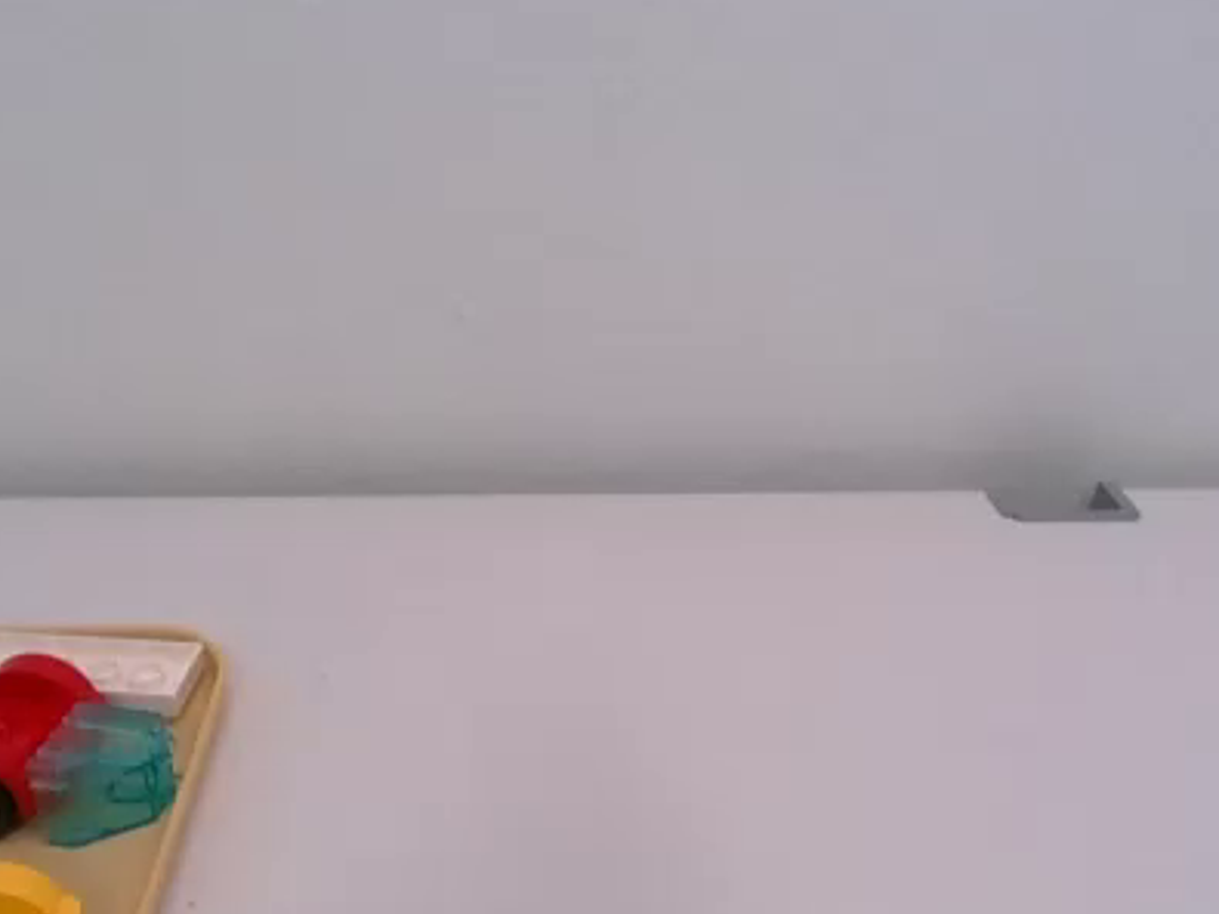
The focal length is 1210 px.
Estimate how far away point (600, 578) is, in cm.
50.2
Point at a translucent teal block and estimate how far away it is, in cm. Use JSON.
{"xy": [106, 773], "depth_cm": 36.1}
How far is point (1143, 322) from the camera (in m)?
0.556
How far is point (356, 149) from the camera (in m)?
0.503
